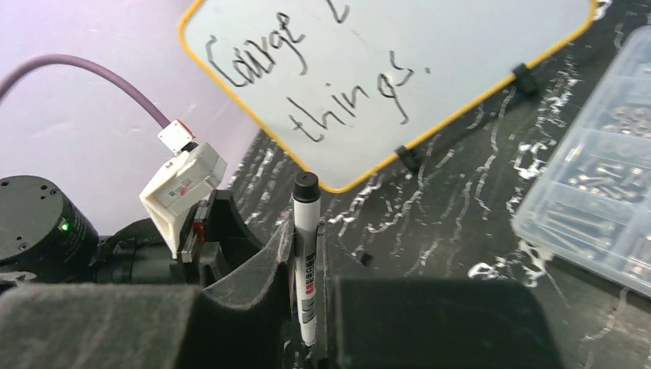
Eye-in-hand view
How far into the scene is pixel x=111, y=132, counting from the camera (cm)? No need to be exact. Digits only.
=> 64
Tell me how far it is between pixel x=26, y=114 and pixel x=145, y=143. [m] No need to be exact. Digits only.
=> 0.18
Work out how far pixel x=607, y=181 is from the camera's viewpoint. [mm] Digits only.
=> 269
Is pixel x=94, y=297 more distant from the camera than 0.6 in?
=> yes
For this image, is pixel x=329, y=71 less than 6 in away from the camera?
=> no
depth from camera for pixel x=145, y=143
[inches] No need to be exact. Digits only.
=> 27
